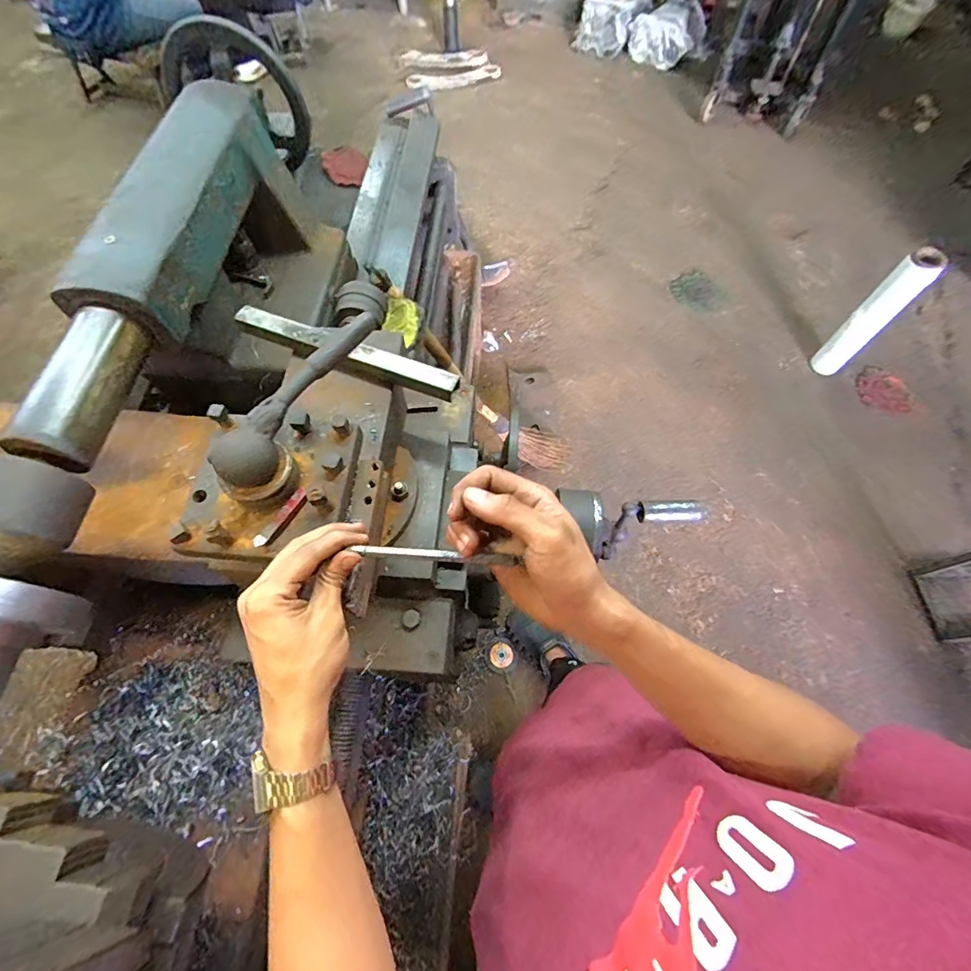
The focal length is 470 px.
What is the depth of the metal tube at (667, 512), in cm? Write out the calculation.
Opposite edges: (637, 513), (706, 511)
Physical span ≈ 8.7 cm
Span in the image = √((706 − 637)² + (513 − 511)²) = 69 px
Distance from the camera = focal length × physical span / span in the image = 470 × 8.7 / 69 = 59.3 cm
